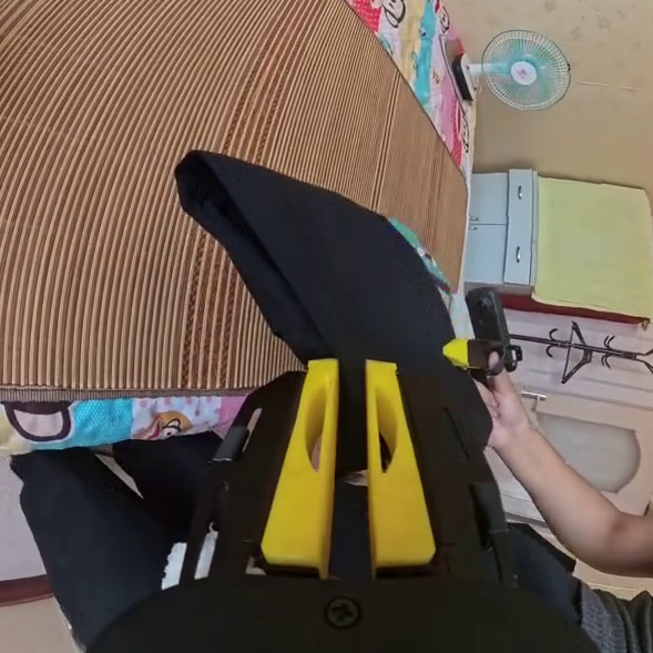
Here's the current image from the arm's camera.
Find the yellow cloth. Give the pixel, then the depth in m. x=591, y=247, 1.51 m
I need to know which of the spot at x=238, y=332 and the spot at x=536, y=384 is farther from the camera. the spot at x=536, y=384
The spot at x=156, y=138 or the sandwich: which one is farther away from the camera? not in frame
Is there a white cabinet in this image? yes
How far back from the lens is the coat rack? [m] 1.63 m
